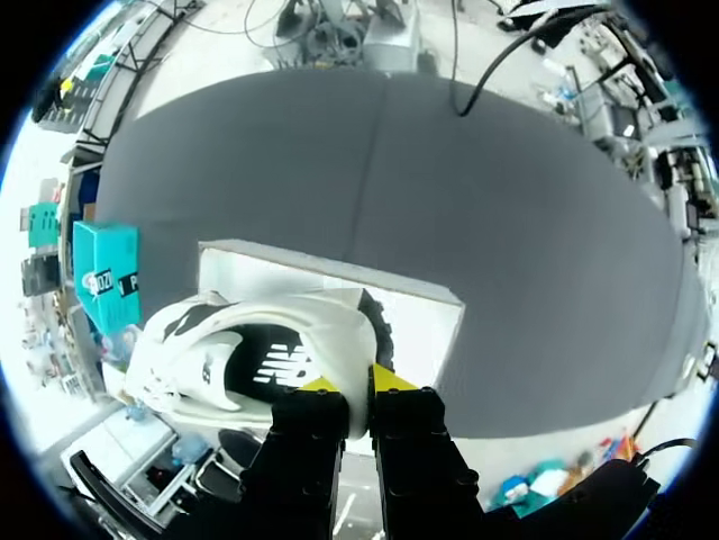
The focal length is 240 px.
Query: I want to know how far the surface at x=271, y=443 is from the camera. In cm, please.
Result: ~5.9 centimetres
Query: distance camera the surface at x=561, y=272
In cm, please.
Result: ~31.5 centimetres
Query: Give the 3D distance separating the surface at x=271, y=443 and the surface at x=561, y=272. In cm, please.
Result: ~47.1 centimetres
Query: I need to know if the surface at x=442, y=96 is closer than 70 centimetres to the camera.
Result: Yes
